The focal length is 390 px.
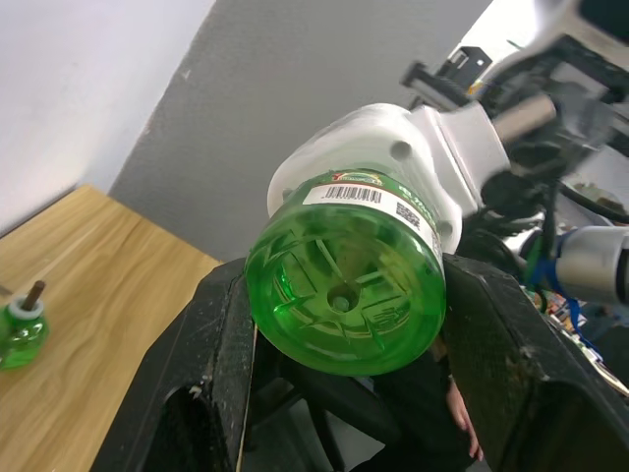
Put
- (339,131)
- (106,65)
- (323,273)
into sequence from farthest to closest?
(106,65), (339,131), (323,273)

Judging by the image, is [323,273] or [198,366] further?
[323,273]

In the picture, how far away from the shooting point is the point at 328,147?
0.391ft

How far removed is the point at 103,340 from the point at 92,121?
24.5 centimetres

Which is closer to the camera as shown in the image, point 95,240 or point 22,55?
point 22,55

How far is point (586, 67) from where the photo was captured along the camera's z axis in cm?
14.6

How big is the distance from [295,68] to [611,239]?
1.755 ft

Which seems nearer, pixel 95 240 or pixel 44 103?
pixel 44 103

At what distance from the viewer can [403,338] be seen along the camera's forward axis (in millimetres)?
91

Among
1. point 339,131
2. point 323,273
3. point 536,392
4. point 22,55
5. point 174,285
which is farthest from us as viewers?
point 174,285

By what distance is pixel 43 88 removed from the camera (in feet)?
0.98

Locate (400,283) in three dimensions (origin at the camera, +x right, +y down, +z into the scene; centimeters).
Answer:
(2.0, 1.1, 8.5)

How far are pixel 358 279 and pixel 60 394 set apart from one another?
12.22 inches

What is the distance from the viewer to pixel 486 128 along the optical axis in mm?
133

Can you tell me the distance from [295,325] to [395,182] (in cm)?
4.3

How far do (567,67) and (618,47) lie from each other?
16 millimetres

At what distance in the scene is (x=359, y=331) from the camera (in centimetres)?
9.3

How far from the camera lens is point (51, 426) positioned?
275 millimetres

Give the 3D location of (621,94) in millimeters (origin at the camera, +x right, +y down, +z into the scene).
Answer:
(116, -51, 142)

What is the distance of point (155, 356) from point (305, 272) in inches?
1.44

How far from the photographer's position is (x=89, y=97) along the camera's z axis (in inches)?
15.34

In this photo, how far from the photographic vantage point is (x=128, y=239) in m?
0.49

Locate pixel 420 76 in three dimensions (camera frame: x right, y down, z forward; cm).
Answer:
(4.0, -5.6, 14.0)
